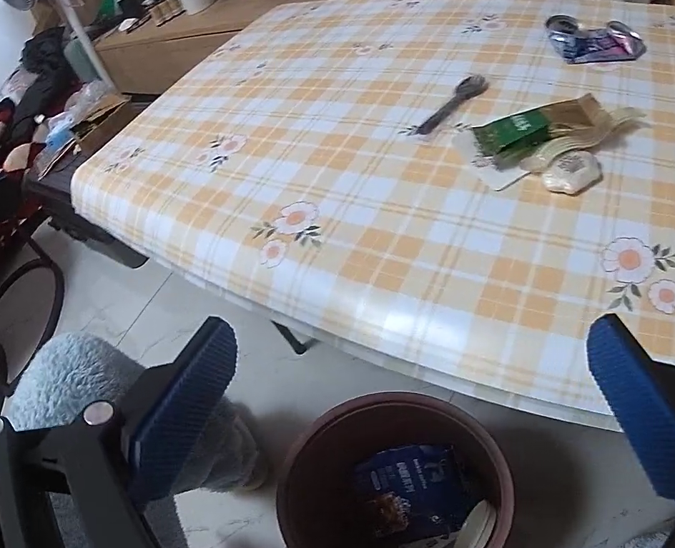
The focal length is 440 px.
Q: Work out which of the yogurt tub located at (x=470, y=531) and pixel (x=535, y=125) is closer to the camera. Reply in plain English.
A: Comparing the yogurt tub located at (x=470, y=531) with pixel (x=535, y=125), the nearer to the camera is pixel (x=535, y=125).
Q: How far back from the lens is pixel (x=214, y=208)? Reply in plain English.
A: The camera is separated from pixel (x=214, y=208) by 43 centimetres.
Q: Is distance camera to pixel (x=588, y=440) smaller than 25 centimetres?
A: Nope.
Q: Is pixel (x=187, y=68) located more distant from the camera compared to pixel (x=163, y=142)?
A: Yep.
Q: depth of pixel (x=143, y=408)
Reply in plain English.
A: The z-distance from the camera to pixel (x=143, y=408) is 8 centimetres.
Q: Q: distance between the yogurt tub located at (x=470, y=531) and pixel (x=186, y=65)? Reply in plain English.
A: Pixel (x=186, y=65) lies at a distance from the yogurt tub located at (x=470, y=531) of about 136 centimetres.
